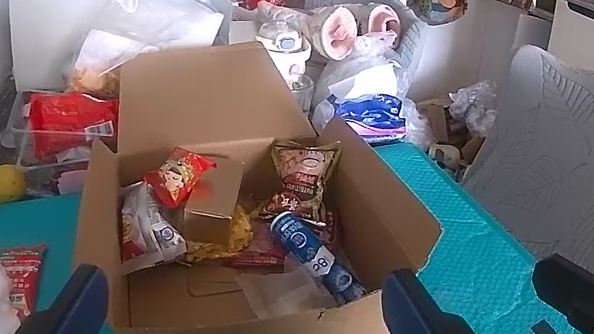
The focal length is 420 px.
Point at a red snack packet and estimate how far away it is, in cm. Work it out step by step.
Pixel: (179, 174)
Edges: (157, 197), (205, 156)
Size in the image = √((205 − 157)² + (197 − 156)²) = 63 px
Actual size ≈ 6.2 cm
Depth = focal length × actual size / size in the image = 420 × 6.2 / 63 = 41.3 cm
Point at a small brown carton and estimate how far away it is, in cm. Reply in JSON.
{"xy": [216, 208], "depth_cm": 37.6}
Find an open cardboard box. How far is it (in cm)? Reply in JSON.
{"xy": [243, 333], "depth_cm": 26.5}
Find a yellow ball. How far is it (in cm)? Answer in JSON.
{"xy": [5, 182], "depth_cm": 47.9}
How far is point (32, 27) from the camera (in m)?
0.574
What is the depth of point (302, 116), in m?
0.509
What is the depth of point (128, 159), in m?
0.441
